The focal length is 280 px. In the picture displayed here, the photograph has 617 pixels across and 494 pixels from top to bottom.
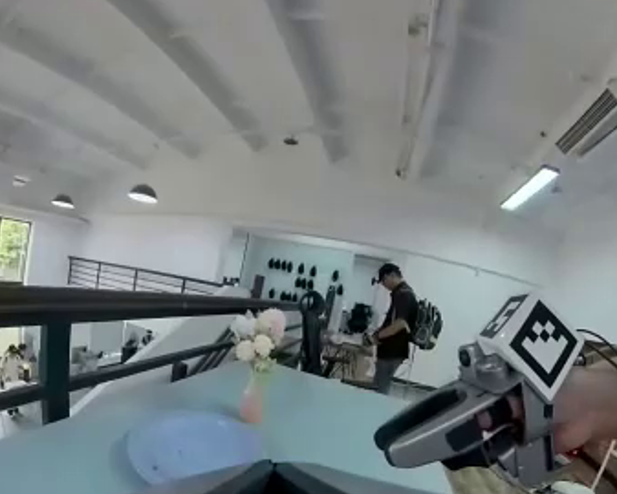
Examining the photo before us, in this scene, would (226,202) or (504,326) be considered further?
(226,202)

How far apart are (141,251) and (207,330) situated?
3.478m

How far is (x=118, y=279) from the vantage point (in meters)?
5.322

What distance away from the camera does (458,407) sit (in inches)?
7.69

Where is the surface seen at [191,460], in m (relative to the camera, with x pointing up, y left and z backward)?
(-0.370, 0.203, -0.359)

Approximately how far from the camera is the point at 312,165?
518.9 cm

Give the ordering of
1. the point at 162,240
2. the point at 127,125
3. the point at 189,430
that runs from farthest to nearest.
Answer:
the point at 162,240 → the point at 127,125 → the point at 189,430

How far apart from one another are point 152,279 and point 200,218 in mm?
1646

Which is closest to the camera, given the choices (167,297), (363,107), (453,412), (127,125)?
(453,412)

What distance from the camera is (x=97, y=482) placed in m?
0.237

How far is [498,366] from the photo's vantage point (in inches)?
7.76

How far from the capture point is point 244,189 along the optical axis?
209.81 inches

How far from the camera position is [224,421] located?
1.604ft

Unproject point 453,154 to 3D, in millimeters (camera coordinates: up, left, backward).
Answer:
(1430, -2117, -4056)

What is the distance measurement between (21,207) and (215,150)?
14.388 feet

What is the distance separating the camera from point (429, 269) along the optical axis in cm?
458.2

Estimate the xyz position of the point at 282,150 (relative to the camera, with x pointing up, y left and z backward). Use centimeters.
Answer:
(181.9, 45.0, -532.1)

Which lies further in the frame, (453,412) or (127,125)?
(127,125)

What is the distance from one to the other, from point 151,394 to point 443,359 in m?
4.746

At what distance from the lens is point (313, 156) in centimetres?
521.3

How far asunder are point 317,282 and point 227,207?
228.5cm

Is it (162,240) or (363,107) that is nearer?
(363,107)

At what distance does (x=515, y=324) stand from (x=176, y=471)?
1.654 ft
